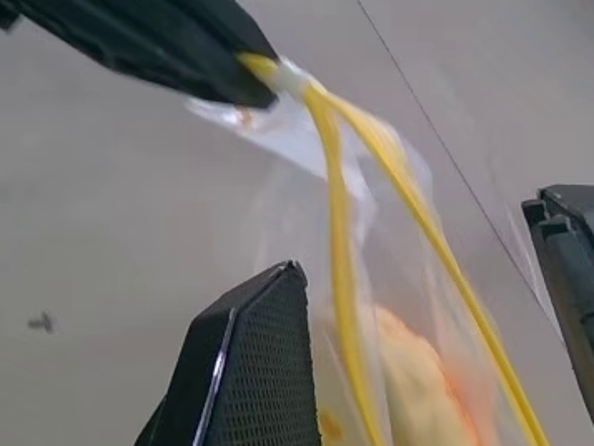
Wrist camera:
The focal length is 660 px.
### Would you say the spot at pixel x=233, y=351 lies more than 3 centimetres from where the camera is? Return JSON.
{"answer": true}

### Would you say the spot at pixel x=496, y=232 lies more than 90 centimetres from where the camera is? Return JSON.
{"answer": false}

### Would you say the spot at pixel x=163, y=415 lies more than 12 centimetres from where the camera is? Return JSON.
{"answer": false}

### Would you say the spot at pixel x=376, y=34 lies more than 60 centimetres from where the camera is? Return JSON.
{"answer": false}

